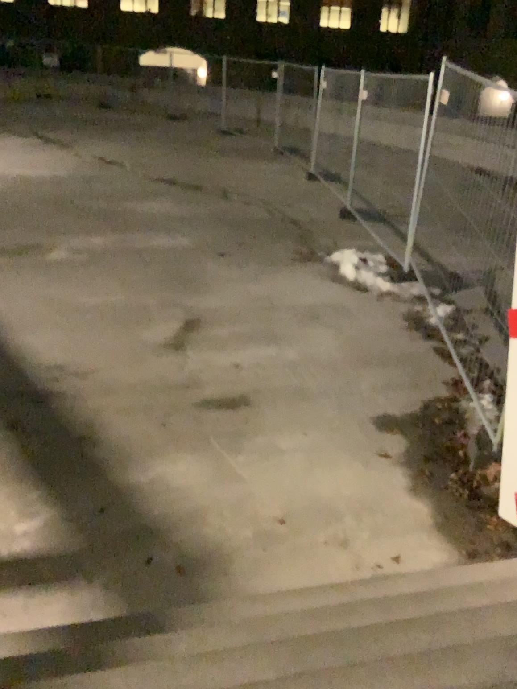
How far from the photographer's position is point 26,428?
4.28 m

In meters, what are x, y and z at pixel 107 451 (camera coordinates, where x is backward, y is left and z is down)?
(-4.14, 0.87, 0.62)

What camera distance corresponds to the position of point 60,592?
3075 millimetres

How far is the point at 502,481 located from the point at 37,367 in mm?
3148

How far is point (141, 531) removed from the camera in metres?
3.51

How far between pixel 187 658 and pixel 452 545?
5.64 ft

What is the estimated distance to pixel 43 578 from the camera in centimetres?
316

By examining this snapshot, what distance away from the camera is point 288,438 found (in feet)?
14.5

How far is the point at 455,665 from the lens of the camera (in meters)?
1.96

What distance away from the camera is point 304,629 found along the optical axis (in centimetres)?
245

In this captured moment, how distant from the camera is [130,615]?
2778 millimetres

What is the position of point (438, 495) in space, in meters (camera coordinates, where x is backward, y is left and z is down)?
(-3.93, -1.00, 0.83)

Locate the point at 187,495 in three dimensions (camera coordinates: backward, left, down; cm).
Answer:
(-383, 38, 80)

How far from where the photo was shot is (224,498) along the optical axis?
3820 mm

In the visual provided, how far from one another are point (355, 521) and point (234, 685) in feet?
5.94
